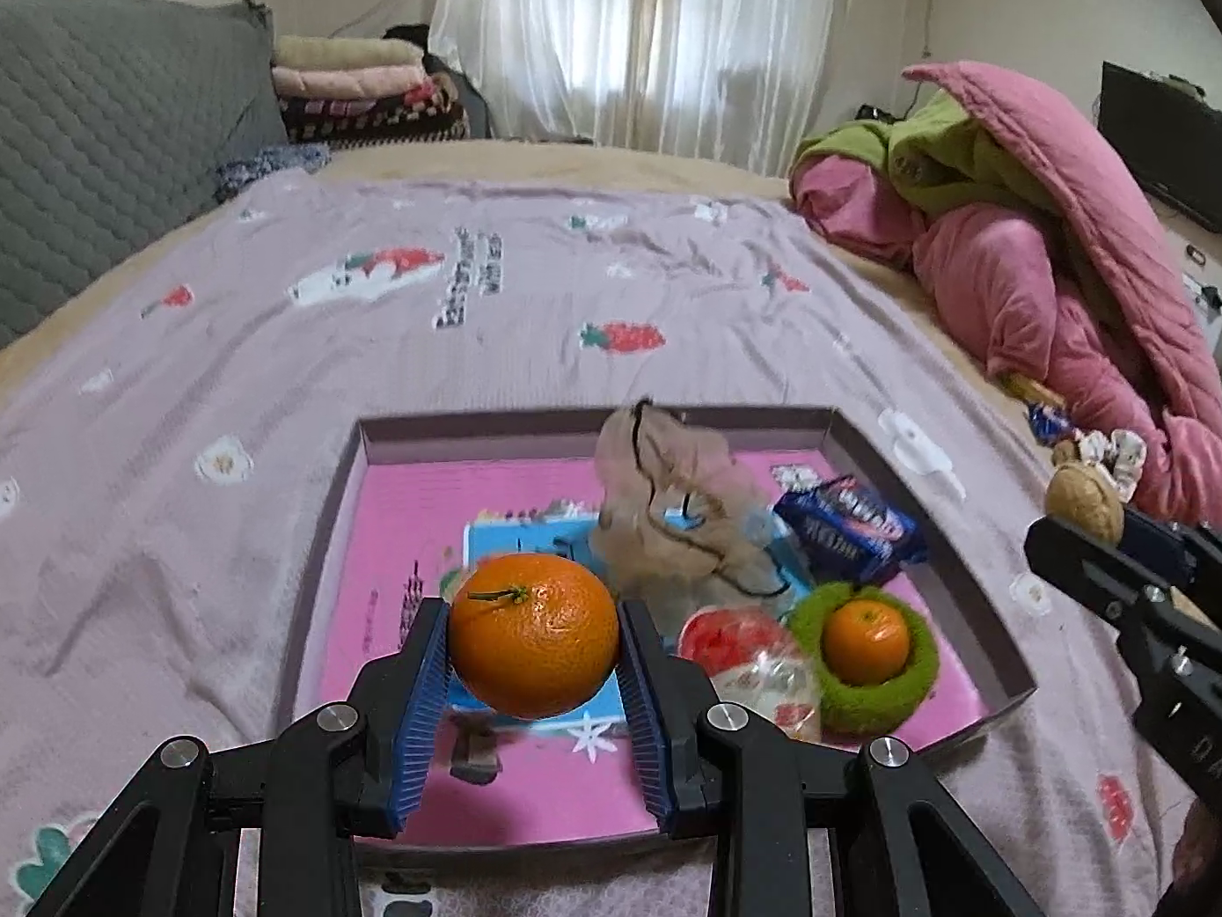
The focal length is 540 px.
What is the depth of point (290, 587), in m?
0.232
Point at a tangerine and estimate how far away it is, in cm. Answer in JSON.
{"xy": [535, 634], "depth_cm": 10.3}
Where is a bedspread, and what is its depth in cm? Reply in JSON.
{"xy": [85, 598], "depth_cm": 20.1}
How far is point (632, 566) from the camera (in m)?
0.210
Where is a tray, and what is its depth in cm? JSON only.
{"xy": [549, 796], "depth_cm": 16.5}
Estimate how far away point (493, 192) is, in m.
0.776
